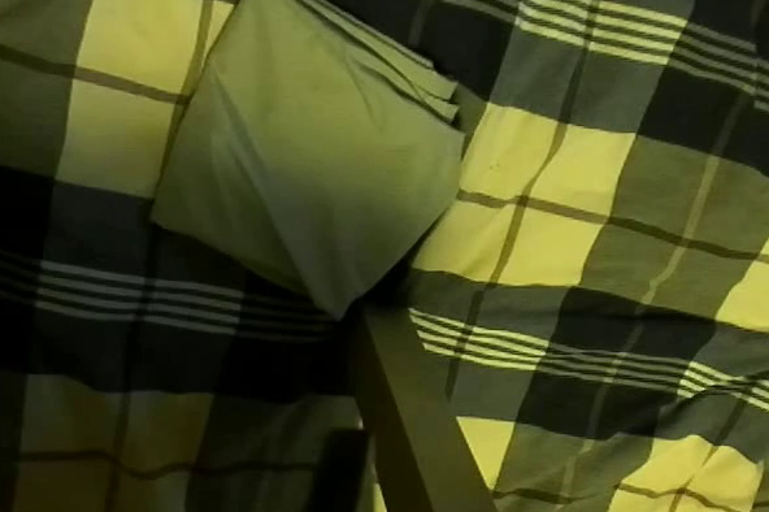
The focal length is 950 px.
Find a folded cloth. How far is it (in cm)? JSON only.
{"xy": [322, 156], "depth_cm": 71.4}
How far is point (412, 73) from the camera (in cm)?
70.2
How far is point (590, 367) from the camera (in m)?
0.905
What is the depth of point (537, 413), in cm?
91.8
